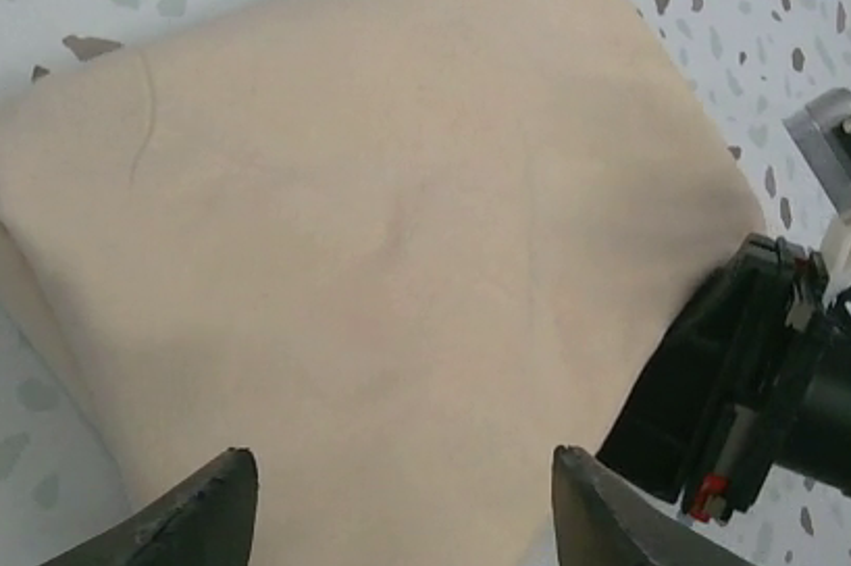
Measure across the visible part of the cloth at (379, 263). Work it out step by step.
Real size ≈ 20.6 cm
Edges: (215, 19), (548, 514)
Size in pixels = √((548 - 215)² + (514 - 19)²) = 597 px
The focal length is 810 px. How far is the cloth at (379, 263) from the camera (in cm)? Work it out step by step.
Distance = focal length · real size / size in pixels = 810 · 20.6 / 597 = 27.9 cm
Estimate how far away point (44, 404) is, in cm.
24.3
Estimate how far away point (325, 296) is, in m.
0.26
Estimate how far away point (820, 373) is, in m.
0.28
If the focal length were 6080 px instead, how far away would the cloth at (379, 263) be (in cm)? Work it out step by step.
Distance = focal length · real size / size in pixels = 6080 · 20.6 / 597 = 209.8 cm
